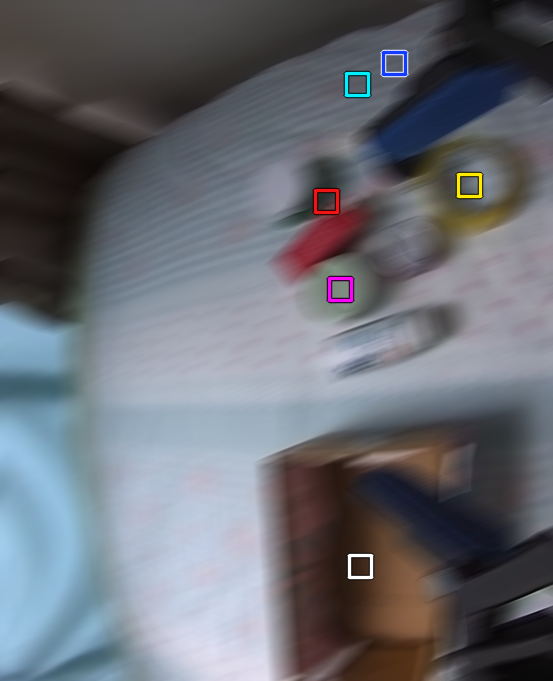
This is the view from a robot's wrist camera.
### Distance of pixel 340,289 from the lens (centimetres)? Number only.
37.5

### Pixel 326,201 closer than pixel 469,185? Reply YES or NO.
NO.

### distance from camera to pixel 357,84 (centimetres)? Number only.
39.5

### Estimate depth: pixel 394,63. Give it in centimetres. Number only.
36.7

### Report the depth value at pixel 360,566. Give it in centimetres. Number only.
37.5

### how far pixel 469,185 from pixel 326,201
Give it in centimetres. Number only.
17.6

